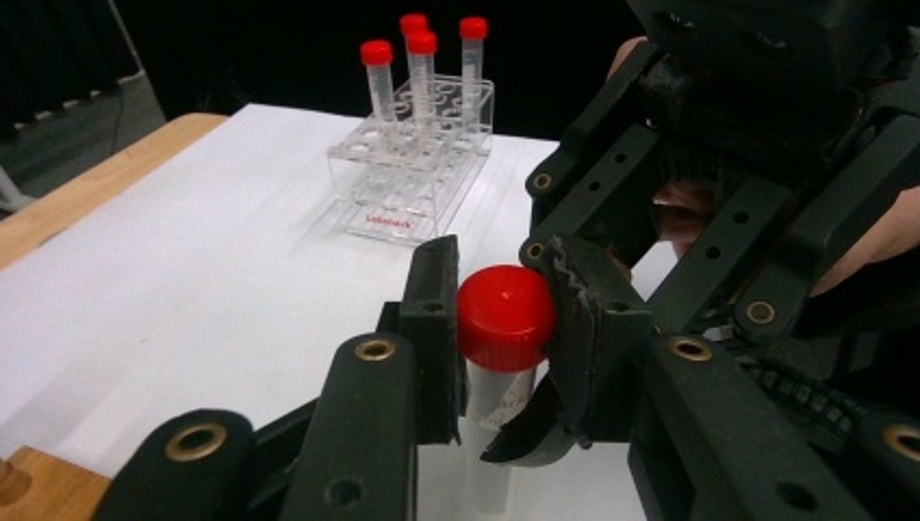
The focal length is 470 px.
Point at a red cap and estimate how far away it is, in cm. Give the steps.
Pixel: (506, 313)
Opposite edges: (506, 265), (506, 372)
Size in the image = 372 - 265 = 107 px
Actual size ≈ 2.0 cm
Depth = focal length · actual size / size in the image = 470 · 2.0 / 107 = 8.8 cm
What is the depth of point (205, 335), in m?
0.299
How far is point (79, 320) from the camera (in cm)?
30.9
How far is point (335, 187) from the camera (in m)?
0.427
